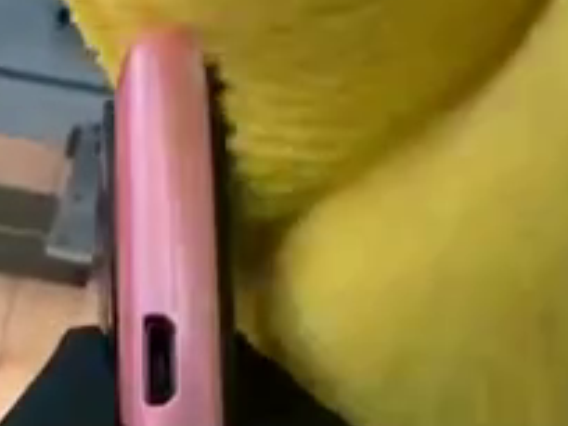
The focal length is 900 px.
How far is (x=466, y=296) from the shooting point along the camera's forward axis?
0.264 ft

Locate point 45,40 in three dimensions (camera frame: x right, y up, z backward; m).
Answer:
(-0.788, 0.576, -2.915)

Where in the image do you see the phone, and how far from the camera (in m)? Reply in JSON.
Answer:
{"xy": [171, 268], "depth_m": 0.083}

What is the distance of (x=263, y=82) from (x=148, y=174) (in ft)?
0.048

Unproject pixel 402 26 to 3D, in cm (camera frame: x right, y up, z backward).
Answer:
(1.0, 1.7, -8.6)

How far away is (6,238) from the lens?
1.831 ft

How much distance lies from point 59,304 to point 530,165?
48.9 cm

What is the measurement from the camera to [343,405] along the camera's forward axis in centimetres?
8.7

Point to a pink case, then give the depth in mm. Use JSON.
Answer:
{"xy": [168, 185], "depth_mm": 86}

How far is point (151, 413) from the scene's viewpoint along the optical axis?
78mm

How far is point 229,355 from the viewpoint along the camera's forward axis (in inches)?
3.28

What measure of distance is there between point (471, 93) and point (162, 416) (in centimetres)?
4.0

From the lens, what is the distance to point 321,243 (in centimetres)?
8.9

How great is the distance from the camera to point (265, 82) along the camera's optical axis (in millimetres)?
90

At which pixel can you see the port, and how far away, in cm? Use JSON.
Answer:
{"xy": [160, 360], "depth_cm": 8.3}

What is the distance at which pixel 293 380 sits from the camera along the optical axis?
9.2 centimetres
